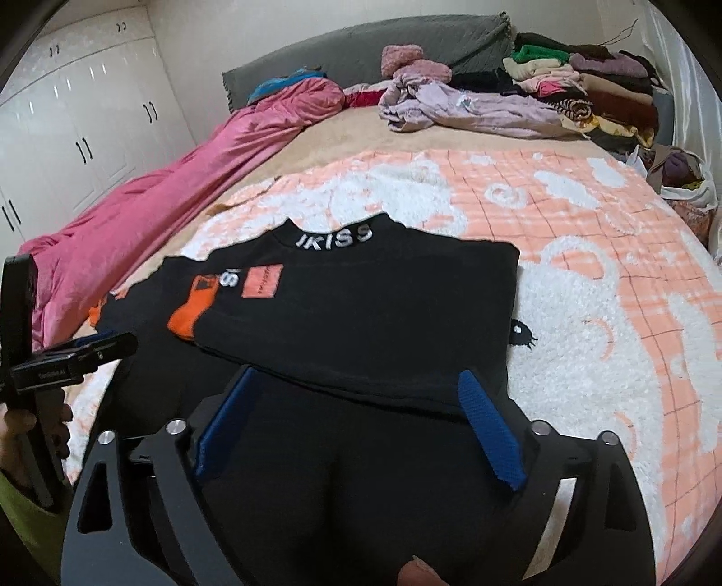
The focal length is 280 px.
- What depth would a depth sensor at the camera report for point <437, 525>, in inches? Answer in JSON.
- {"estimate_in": 4.3}
- what is distance between point <437, 525> and point <381, 137>
Answer in inches. Answer in JSON.
- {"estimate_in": 32.0}
- Quick one: depth of point <558, 180>, in inches? Answer in JSON.
- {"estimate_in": 13.5}
- Depth of point <171, 413> from the viewer, in inches? Answer in JSON.
- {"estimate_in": 7.6}
- Which one is closer up, point <346, 183> or point <381, 137>? Answer in JSON.
- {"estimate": "point <346, 183>"}
- Estimate how far from the lens point <389, 78> is. Answer in inches. Answer in JSON.
- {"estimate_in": 51.6}
- Looking at this photo, what's the depth of point <321, 339>, in inches? Answer in JSON.
- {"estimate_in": 8.7}
- How much is the distance from point <346, 183> to point <171, 413>, in inches? Answer in JSON.
- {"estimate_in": 17.0}
